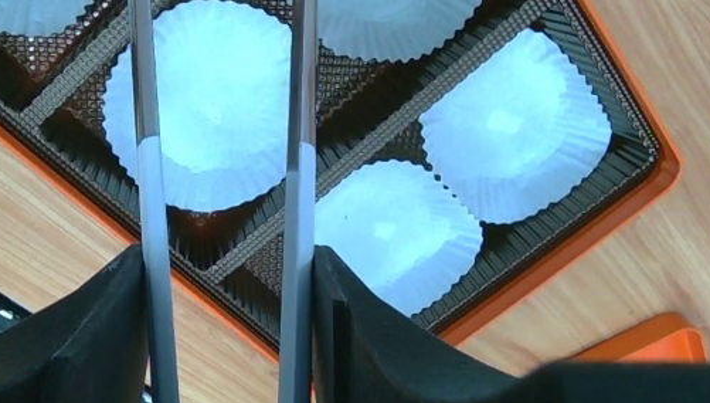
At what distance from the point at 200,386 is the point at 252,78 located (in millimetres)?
193

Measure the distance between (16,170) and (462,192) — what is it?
22.0cm

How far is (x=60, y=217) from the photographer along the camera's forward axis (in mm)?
286

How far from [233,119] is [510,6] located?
0.13m

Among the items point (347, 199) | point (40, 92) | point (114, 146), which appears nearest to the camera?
point (40, 92)

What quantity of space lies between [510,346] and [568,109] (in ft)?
0.53

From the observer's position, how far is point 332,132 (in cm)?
27.5

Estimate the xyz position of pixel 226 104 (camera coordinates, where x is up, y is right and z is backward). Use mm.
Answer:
(44, -59, -269)

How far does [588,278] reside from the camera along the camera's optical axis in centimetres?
39.1

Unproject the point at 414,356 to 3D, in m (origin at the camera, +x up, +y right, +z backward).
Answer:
(-0.021, 0.007, -0.084)

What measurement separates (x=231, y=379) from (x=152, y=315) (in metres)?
0.25

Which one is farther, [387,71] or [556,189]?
[556,189]

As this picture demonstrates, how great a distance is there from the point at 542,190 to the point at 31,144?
241mm

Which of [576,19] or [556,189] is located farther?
[556,189]

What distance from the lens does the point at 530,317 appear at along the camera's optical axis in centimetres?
39.4

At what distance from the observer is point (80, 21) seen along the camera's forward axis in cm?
22.6

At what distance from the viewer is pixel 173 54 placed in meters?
0.25

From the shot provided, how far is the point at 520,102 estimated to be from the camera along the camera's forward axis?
0.31m

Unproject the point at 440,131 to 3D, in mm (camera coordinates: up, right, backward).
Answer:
(35, 40, -308)

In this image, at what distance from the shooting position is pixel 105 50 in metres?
0.22

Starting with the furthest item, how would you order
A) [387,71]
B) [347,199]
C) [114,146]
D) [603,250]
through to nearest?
[603,250], [347,199], [387,71], [114,146]

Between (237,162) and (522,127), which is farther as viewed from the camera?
(522,127)

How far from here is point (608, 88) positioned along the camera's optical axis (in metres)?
0.28
